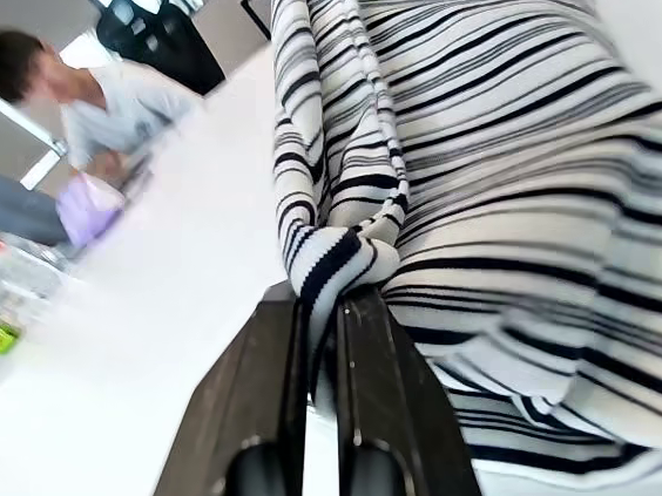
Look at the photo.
Query: What's the range from the camera to the bunched cloth @ [338, 259]?
a. 0.8 inches
b. 1.6 inches
c. 3.1 inches
Result: c
Query: What distance is the spot at [328, 134] from the camera at?
a. 20.2 inches
b. 11.0 inches
c. 6.0 inches
Result: c
Query: So is the spot at [522, 450] further from the camera than 1.9 inches, would you say?
a. Yes
b. No
Result: a
